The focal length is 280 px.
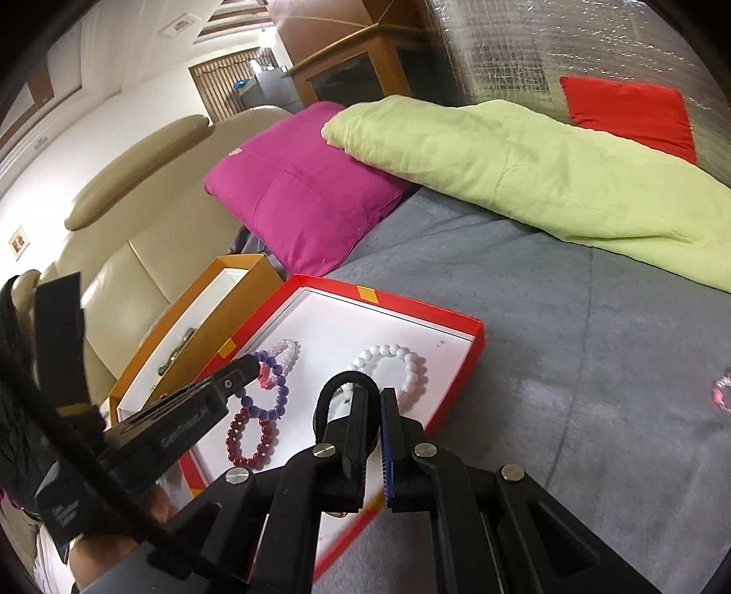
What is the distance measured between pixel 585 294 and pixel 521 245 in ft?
0.346

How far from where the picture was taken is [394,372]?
0.230 meters

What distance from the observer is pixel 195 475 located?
21.4 cm

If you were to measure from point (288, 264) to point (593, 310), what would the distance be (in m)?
0.393

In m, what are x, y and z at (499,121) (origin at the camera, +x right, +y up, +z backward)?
(0.234, 0.361, -0.371)

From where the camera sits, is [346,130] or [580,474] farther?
[346,130]

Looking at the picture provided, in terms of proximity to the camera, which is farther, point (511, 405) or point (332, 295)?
point (332, 295)

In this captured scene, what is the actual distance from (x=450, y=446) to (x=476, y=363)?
0.246ft

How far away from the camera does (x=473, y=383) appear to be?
0.694 ft

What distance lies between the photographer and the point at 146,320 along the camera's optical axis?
1.409ft

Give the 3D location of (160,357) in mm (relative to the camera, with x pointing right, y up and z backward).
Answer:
(-366, -62, -389)

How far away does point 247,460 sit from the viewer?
0.213m

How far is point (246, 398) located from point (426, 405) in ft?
0.440

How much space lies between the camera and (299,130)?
444 millimetres

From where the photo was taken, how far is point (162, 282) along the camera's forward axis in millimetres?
456

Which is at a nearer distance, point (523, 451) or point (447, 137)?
point (523, 451)

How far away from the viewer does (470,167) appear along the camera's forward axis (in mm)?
296
